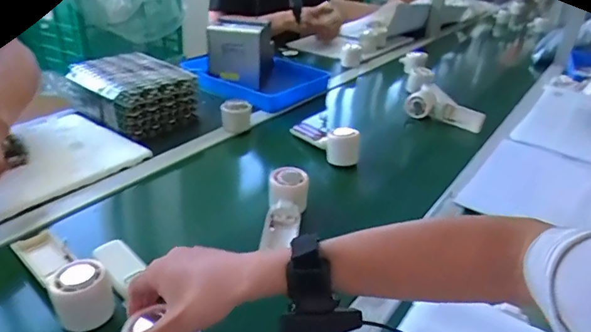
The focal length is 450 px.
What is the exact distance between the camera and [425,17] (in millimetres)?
1881

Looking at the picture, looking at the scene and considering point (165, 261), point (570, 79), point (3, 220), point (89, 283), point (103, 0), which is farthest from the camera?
point (103, 0)

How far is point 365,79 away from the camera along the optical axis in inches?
58.89

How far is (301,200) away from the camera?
2.188 feet

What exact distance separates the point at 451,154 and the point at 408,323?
62.6 centimetres

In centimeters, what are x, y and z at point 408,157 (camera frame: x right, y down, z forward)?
(28.2, -2.1, 112.4)

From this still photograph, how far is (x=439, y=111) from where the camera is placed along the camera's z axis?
1.036 meters

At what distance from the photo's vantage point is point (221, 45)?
104.8 centimetres

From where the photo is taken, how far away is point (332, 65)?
56.74 inches

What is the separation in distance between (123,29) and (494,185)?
1.830 metres

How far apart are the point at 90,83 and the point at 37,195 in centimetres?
28.4

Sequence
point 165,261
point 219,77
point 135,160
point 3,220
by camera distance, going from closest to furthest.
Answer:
point 165,261, point 3,220, point 135,160, point 219,77

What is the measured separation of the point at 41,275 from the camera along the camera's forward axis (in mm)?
517

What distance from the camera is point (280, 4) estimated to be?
1286 mm

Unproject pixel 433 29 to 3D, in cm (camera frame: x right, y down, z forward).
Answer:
(60.0, -59.4, 195.8)

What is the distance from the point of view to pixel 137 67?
0.924 meters

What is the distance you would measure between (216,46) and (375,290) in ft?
2.699

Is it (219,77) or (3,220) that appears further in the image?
(219,77)

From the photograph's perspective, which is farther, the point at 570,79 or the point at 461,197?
the point at 570,79

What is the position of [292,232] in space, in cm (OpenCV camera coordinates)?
(-0.4, 9.0, 61.6)

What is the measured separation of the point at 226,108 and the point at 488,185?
0.537 meters

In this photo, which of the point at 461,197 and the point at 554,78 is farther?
the point at 554,78

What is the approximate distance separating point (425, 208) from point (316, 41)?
26.86 inches
